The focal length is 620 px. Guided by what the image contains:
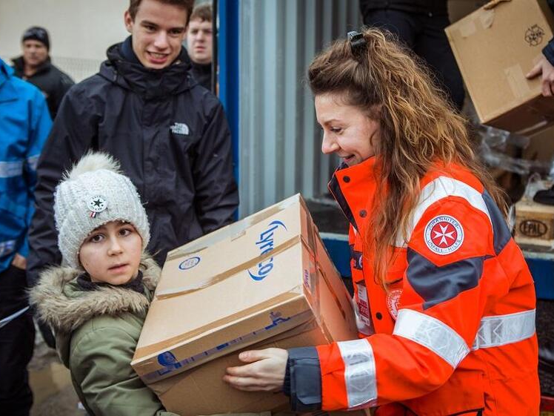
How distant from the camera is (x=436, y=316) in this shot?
1410mm

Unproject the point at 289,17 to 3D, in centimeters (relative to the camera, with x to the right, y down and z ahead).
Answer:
(7, -110, 357)

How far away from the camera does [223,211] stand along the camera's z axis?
8.82 ft

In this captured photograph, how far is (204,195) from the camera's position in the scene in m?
2.71

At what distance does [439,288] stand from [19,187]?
2.22 meters

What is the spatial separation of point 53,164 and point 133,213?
33.0 inches

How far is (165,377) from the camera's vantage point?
4.98ft

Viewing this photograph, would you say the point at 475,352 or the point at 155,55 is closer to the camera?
the point at 475,352

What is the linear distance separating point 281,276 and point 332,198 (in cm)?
258

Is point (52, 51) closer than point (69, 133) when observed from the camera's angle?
No

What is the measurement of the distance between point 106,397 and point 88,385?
0.23 ft

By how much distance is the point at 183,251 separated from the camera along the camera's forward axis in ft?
6.68

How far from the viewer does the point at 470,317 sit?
4.71 feet

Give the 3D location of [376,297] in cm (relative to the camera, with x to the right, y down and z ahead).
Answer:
(27, 24, 165)

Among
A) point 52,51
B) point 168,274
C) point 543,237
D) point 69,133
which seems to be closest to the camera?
point 168,274

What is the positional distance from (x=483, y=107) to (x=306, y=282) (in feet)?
5.40

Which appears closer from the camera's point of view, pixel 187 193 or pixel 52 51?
pixel 187 193

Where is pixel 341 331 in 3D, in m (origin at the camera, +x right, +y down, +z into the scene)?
(0.17, 0.33, 1.65)

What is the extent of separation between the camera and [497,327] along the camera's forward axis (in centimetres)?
159

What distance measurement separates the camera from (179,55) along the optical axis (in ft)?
9.33

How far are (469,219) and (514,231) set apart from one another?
4.40 feet

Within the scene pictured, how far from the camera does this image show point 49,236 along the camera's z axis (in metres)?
2.49

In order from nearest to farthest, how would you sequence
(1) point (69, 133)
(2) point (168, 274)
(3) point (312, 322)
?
(3) point (312, 322) → (2) point (168, 274) → (1) point (69, 133)
